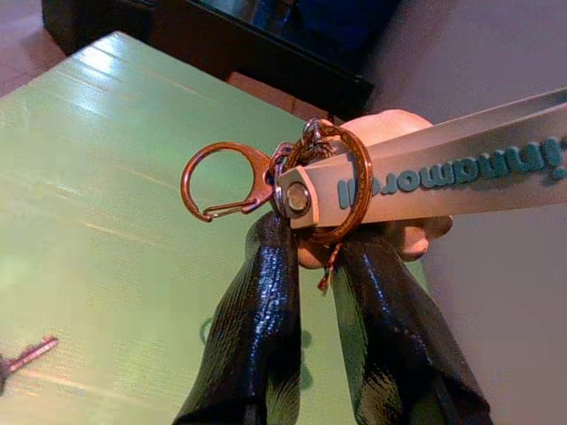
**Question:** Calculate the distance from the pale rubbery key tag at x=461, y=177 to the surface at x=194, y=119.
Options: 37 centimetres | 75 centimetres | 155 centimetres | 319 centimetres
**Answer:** 37 centimetres

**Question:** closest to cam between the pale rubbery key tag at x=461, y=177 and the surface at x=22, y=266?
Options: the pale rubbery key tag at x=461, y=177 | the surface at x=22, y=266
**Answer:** the pale rubbery key tag at x=461, y=177

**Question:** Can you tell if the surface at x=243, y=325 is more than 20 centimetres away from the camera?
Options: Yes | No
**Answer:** No

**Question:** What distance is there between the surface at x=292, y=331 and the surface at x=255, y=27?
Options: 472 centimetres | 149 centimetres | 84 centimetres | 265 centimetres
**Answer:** 84 centimetres

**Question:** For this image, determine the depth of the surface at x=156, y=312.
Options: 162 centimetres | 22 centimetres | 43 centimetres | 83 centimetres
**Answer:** 22 centimetres

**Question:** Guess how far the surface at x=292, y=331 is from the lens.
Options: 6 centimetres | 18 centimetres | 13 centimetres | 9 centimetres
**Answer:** 6 centimetres

